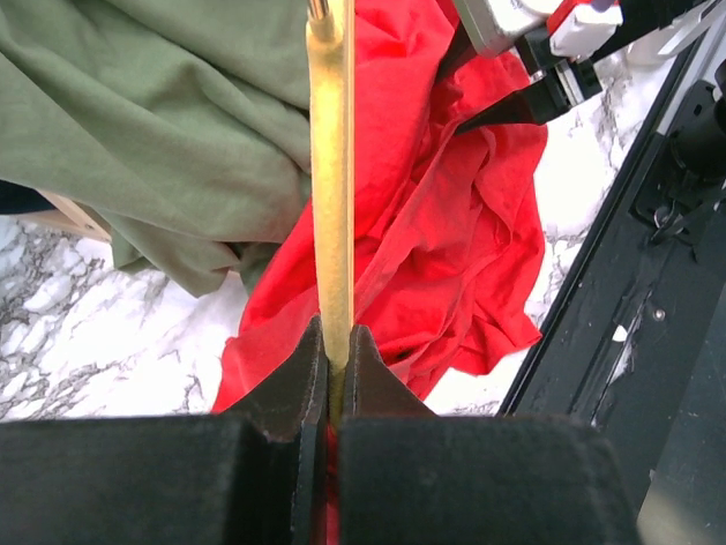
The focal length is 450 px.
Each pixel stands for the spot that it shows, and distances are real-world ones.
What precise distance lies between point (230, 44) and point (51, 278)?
26.3cm

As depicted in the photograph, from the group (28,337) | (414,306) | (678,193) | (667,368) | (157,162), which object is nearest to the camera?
(157,162)

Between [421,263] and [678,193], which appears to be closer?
[421,263]

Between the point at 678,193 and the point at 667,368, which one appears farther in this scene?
the point at 678,193

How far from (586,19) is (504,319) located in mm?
248

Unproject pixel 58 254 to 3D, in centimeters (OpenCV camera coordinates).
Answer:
(-26.1, -1.5, 38.6)

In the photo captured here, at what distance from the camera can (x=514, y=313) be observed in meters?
0.386

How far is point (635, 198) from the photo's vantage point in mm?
450

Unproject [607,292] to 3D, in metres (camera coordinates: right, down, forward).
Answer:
(0.229, 0.019, 0.417)

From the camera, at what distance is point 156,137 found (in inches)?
8.49

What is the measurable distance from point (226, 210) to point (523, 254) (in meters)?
0.267

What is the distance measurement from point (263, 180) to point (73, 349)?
0.229 metres

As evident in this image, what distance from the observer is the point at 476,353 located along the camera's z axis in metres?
0.381

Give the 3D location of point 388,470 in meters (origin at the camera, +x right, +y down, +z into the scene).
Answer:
(0.002, 0.014, 0.031)

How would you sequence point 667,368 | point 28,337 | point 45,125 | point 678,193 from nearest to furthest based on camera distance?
point 45,125, point 28,337, point 667,368, point 678,193

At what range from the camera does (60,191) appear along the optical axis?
0.628 ft

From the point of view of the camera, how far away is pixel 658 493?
362mm

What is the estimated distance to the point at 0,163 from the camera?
0.572 ft

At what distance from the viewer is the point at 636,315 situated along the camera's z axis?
0.410m

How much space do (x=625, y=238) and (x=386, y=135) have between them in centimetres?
27.5

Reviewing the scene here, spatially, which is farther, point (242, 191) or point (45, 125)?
point (242, 191)

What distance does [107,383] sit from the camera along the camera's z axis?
1.171 ft

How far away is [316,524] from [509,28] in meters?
0.183
